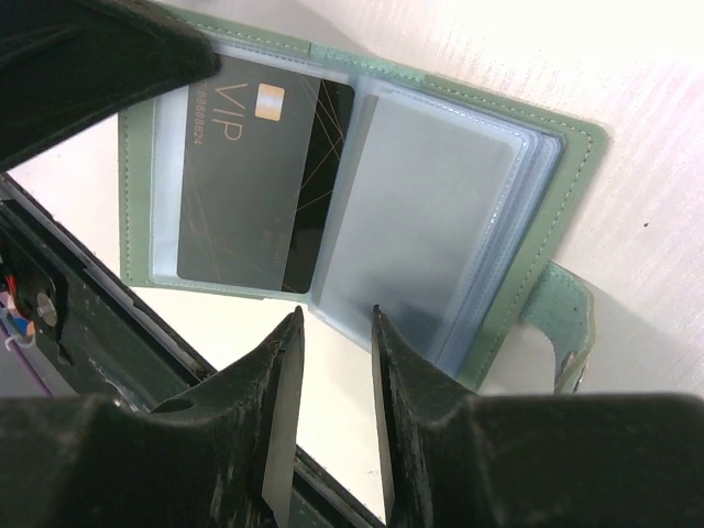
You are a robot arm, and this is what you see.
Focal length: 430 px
(1) What's the camera depth reading for the grey-green folding card holder at pixel (431, 220)?
Solution: 14.1 cm
(2) For the spot at pixel (14, 180) and the spot at pixel (326, 296), how much farther from the camera is the first?
Solution: 16.6 cm
(3) Which is the more distant of the spot at pixel (279, 387) and the black rectangular credit card at pixel (263, 175)?
Solution: the black rectangular credit card at pixel (263, 175)
